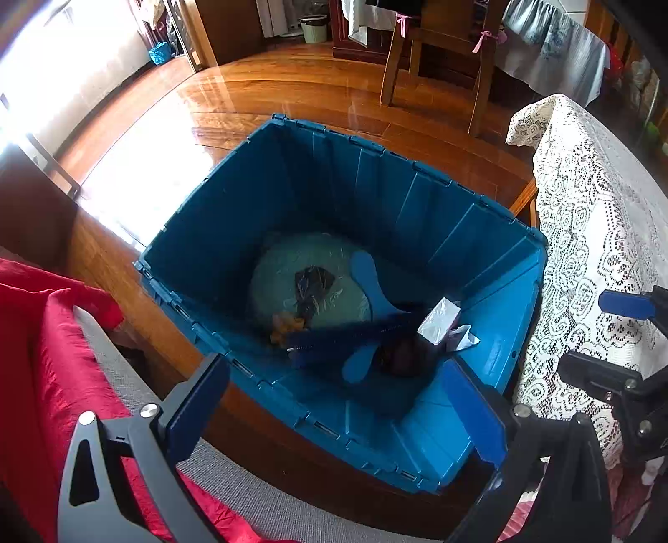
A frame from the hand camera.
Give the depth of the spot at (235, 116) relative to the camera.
Roughly 93.1 centimeters
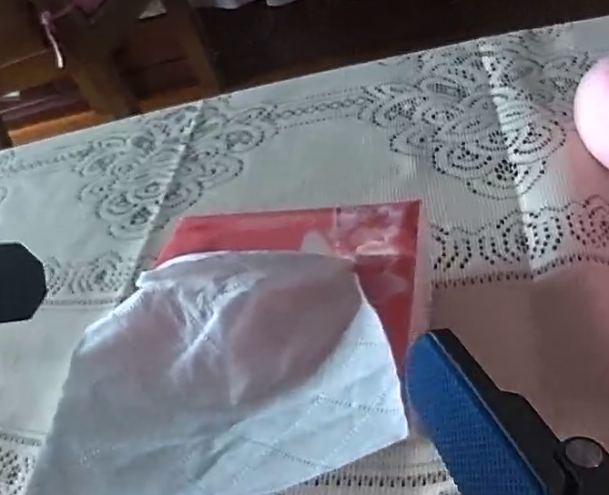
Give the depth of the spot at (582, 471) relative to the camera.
Roughly 7.5 centimeters
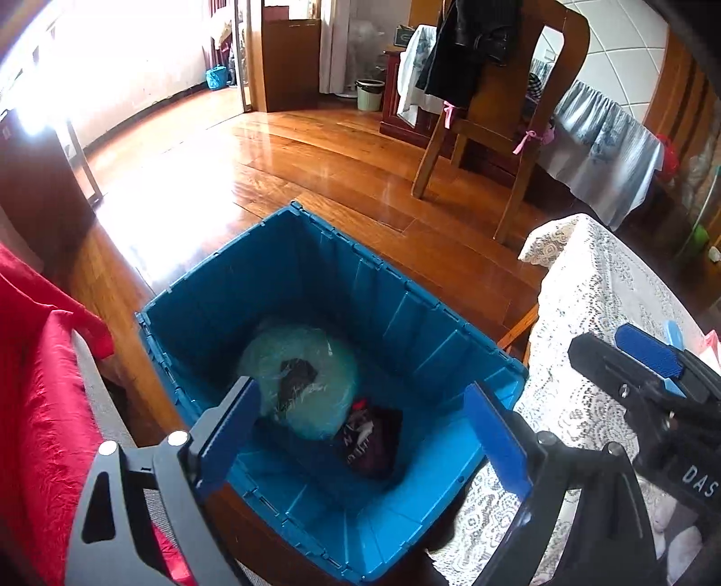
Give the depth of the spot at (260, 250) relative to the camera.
Roughly 55.0 centimeters
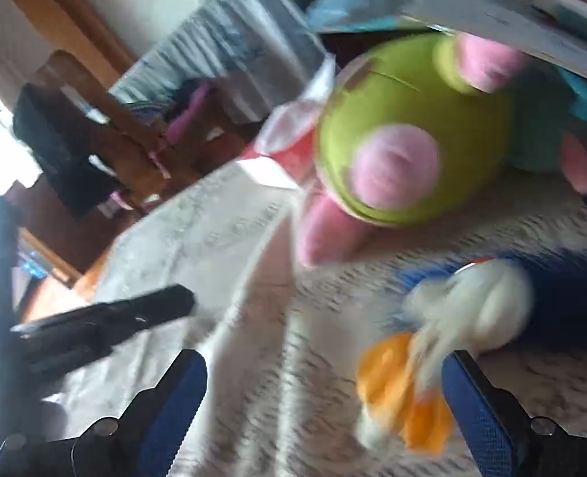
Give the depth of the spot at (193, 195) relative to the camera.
Roughly 58.6 centimeters
